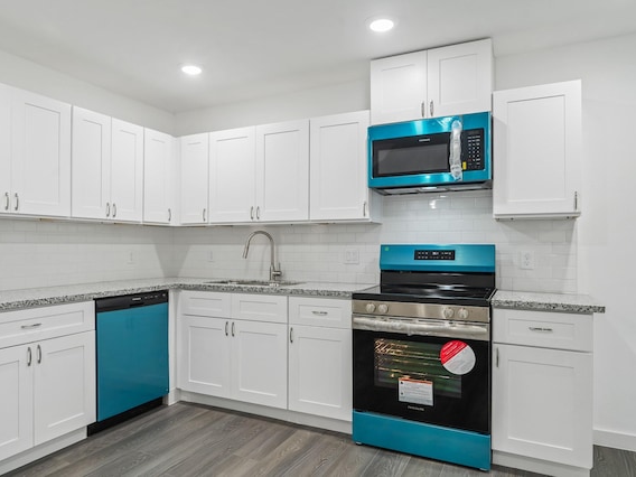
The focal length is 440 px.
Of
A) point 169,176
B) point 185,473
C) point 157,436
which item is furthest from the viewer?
point 169,176

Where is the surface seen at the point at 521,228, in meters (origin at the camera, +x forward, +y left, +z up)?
(3.00, -1.36, 0.06)

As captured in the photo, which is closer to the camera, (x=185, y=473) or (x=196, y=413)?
(x=185, y=473)

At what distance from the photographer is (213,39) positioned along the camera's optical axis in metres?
2.79

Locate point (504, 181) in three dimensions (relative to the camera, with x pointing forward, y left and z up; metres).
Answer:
(2.75, -1.15, 0.35)

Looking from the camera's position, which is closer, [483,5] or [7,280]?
[483,5]

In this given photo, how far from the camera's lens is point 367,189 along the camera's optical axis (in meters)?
3.11

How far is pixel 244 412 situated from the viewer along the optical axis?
3.31 m

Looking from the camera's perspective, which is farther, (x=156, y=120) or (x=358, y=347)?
(x=156, y=120)

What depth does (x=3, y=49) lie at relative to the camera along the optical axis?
2859 millimetres

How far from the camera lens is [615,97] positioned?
285 centimetres

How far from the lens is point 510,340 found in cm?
246

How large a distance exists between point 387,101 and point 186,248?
241 cm

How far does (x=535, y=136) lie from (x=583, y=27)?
714mm

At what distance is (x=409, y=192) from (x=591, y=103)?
4.15 feet

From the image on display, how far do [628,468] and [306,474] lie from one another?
1.82 m

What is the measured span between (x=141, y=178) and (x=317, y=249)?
1.55m

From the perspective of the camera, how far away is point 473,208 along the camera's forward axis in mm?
3116

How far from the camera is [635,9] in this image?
2499 millimetres

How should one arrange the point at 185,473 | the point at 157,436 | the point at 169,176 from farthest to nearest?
the point at 169,176, the point at 157,436, the point at 185,473

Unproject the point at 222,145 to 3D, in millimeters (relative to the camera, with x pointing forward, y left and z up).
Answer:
(3672, 809, 789)

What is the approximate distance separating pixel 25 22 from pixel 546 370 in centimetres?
354

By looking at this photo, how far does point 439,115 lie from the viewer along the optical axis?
289 cm
